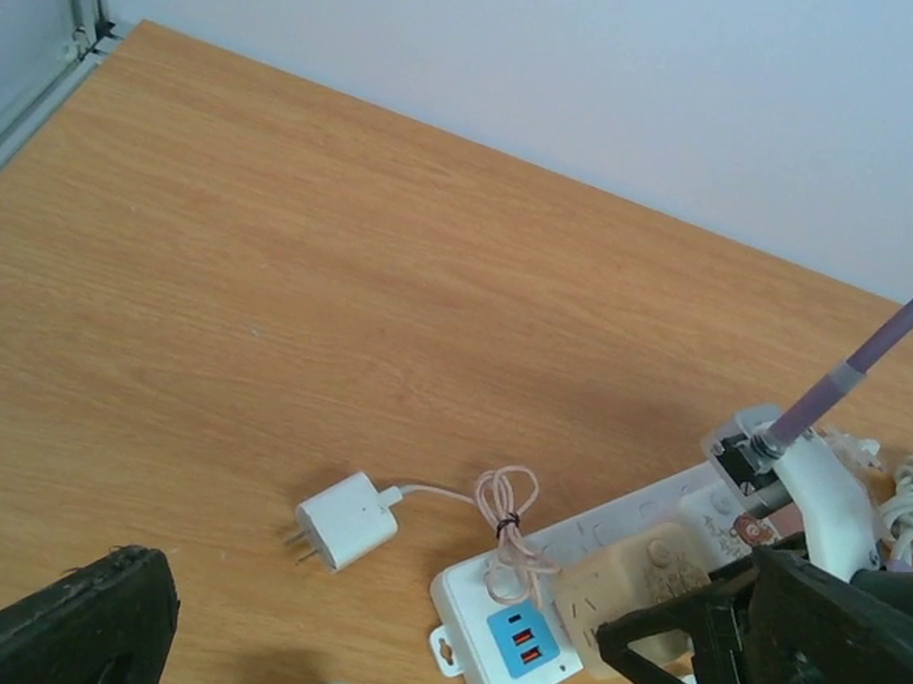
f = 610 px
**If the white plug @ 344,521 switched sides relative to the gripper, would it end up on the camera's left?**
No

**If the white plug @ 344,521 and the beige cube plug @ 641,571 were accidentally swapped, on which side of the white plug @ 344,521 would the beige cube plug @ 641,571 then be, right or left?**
Left

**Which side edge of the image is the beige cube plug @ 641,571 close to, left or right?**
Right

